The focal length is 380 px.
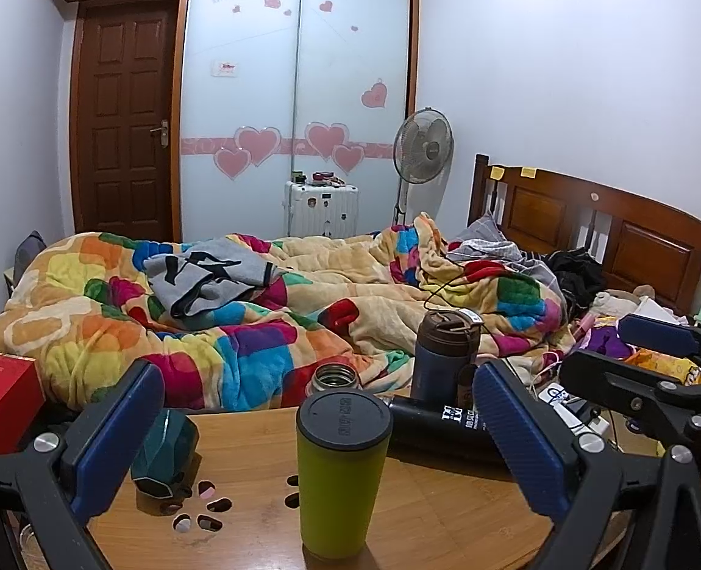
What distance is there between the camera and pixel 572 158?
1.286m

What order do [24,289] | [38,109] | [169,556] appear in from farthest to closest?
[38,109]
[24,289]
[169,556]

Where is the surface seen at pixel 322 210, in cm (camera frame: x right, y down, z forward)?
(-14.9, -39.7, 196.5)

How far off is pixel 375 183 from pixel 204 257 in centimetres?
172.2

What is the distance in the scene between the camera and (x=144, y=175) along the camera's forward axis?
2.429 m

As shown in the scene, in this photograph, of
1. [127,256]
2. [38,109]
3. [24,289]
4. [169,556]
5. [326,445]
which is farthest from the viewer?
[38,109]

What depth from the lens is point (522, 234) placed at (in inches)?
62.87

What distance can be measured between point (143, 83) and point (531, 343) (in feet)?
9.404

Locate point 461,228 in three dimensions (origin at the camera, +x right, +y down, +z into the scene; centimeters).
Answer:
(64.2, -31.5, 207.3)

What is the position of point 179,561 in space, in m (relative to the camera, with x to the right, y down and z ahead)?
(-0.153, 0.269, 0.257)

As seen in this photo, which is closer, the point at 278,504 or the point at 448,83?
the point at 278,504

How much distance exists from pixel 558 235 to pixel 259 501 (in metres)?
1.492

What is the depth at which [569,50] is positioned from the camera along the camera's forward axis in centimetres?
115.0

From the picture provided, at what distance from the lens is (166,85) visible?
2.231 meters

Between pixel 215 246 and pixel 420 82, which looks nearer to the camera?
pixel 215 246

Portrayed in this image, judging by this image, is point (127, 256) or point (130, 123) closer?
point (127, 256)

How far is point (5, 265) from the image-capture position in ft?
4.528

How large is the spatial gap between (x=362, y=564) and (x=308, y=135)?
2.302 metres

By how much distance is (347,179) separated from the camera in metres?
2.418

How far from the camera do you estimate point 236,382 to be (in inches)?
25.51

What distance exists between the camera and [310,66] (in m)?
2.050

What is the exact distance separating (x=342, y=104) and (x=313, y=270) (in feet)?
4.857

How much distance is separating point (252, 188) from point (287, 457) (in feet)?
6.765
